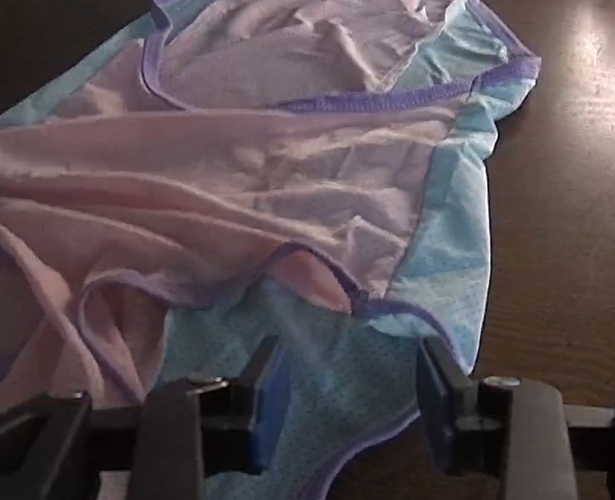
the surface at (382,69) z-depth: 14.3 inches
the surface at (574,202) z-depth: 10.6 inches
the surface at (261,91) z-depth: 13.7 inches
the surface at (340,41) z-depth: 15.0 inches
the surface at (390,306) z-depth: 8.4 inches
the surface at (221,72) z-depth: 14.4 inches
